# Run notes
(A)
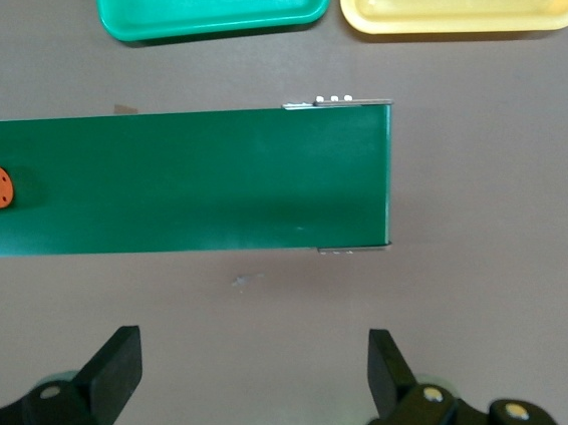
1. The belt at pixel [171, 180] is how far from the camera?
16.0 inches.
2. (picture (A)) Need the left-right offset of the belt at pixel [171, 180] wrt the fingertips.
Left by 4.1 inches.
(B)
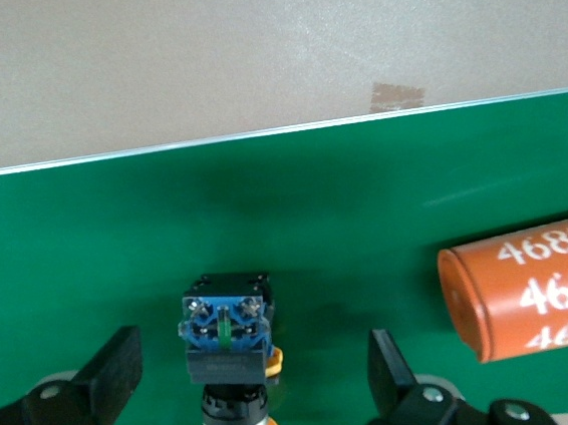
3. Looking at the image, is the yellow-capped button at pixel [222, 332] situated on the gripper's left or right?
Left.
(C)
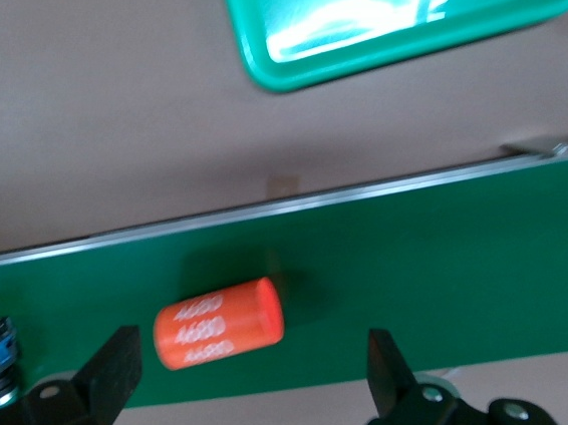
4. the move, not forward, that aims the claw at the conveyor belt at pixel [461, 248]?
Right by 5.3 inches / up by 0.5 inches.
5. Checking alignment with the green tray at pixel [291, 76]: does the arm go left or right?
Right.
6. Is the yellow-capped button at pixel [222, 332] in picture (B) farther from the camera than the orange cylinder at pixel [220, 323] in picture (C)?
Nope.
